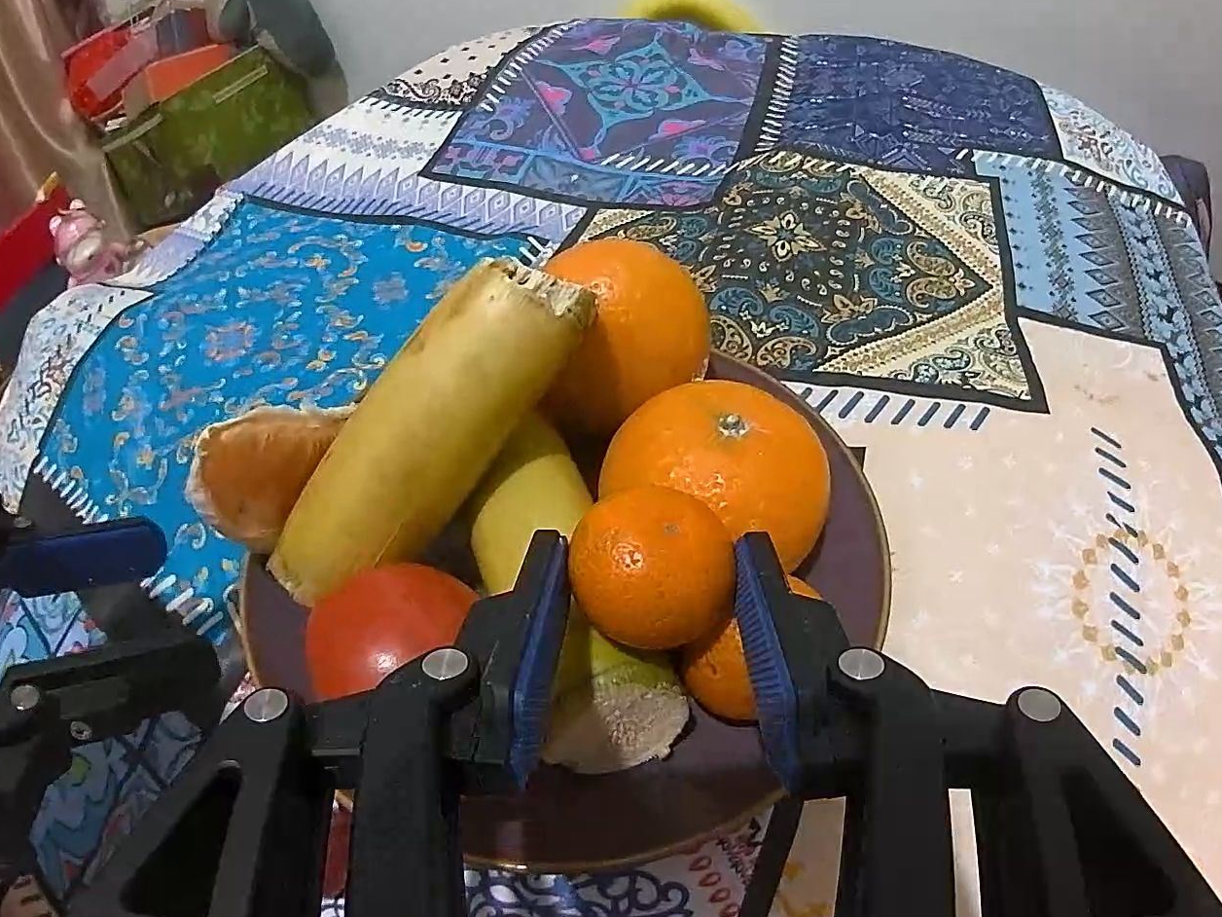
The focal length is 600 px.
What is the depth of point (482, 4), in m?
1.07
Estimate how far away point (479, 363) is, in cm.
13.9
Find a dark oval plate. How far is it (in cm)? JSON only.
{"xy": [568, 823], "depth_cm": 11.0}
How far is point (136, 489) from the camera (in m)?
0.20
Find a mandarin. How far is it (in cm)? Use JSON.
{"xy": [725, 444], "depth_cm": 14.9}
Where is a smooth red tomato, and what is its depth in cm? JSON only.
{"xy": [390, 615], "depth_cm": 11.2}
